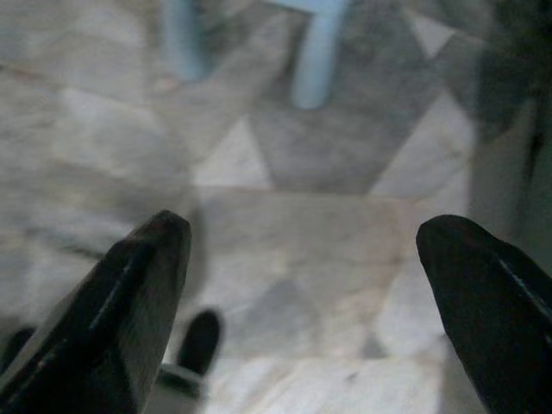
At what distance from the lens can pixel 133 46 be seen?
83.7 centimetres

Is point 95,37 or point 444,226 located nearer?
point 444,226

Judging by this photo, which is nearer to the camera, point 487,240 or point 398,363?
point 487,240

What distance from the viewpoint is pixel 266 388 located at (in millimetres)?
639

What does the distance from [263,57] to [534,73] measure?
678 millimetres

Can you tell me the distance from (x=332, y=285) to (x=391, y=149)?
351mm

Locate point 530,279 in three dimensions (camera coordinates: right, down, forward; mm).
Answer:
(47, 14, 64)

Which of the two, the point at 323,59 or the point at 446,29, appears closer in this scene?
the point at 323,59

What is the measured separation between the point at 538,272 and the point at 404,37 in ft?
3.106

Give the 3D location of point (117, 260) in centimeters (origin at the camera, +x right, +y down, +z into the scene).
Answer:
(-3.1, 1.1, 6.9)

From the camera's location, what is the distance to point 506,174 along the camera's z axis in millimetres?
831

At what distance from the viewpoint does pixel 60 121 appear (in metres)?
0.798

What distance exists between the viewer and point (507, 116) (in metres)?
0.851

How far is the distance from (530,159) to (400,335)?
0.531 meters

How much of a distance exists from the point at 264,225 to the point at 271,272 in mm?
95

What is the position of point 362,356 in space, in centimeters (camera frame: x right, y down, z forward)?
(16.6, 29.3, 66.8)

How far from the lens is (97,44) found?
0.839 meters

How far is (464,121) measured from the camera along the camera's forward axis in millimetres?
842

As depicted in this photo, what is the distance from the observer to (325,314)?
67.8 centimetres

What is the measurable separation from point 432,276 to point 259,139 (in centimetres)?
68.9

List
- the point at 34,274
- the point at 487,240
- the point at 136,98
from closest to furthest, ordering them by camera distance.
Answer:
1. the point at 487,240
2. the point at 34,274
3. the point at 136,98

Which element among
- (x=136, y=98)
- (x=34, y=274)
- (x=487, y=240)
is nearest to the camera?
(x=487, y=240)

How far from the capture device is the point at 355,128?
0.814m
